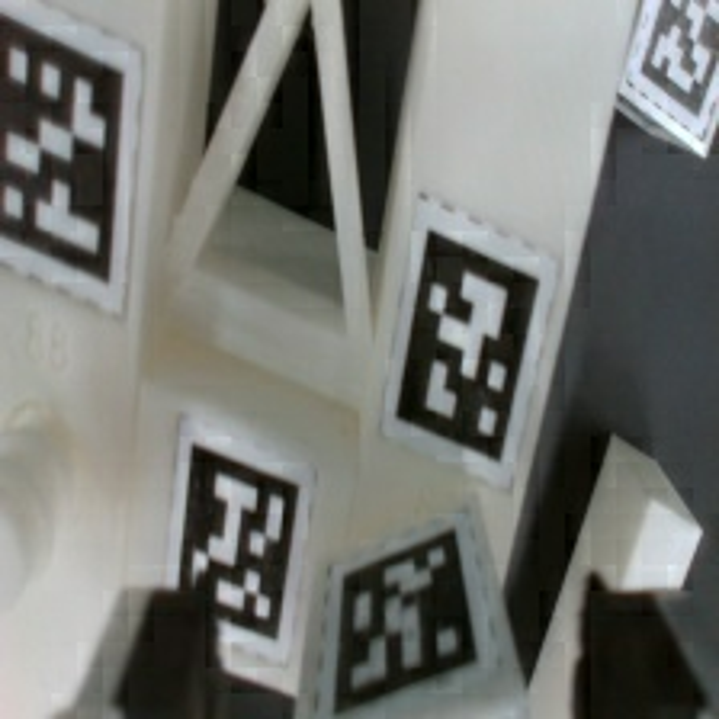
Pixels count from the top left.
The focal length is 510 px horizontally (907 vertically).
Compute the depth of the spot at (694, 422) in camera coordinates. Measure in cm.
20.5
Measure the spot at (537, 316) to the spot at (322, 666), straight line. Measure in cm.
5.2
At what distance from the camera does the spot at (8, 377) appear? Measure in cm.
9.4
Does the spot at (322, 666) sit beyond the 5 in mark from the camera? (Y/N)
N
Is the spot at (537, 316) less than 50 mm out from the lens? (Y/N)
N
